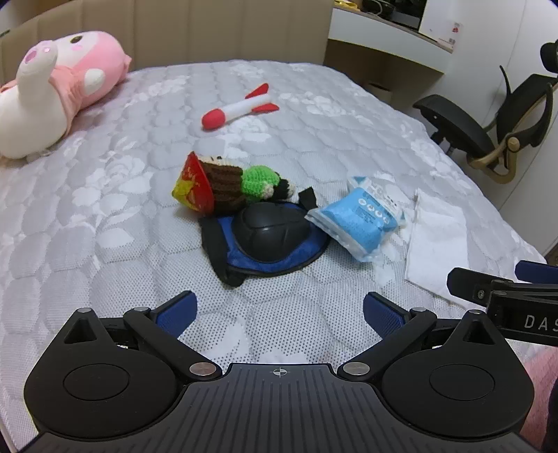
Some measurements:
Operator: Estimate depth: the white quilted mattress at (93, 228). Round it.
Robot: That's 25 centimeters.
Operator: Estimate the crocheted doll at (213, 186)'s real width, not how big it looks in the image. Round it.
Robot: Somewhere near 5 centimeters.
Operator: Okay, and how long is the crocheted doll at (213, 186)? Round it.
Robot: 12 centimeters or so.
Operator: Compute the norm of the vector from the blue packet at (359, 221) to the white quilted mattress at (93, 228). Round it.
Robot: About 29 centimeters apart.
